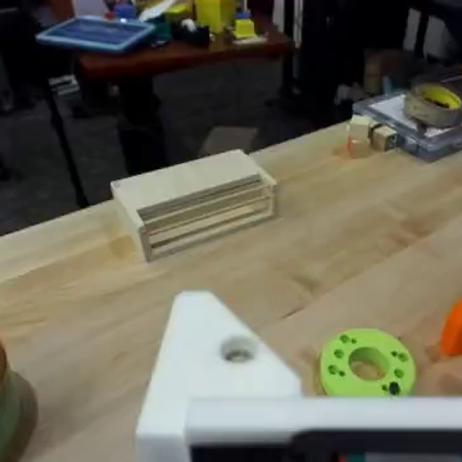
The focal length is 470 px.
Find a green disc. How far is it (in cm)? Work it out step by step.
Position in the image: (366, 347)
Edges: (320, 362), (413, 362)
Size in the image = 413 - 320 = 93 px
True size ≈ 8.8 cm
Distance = focal length × true size / size in the image = 470 × 8.8 / 93 = 44.5 cm
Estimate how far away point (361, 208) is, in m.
0.660
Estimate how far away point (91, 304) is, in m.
0.503
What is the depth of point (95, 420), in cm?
40.1
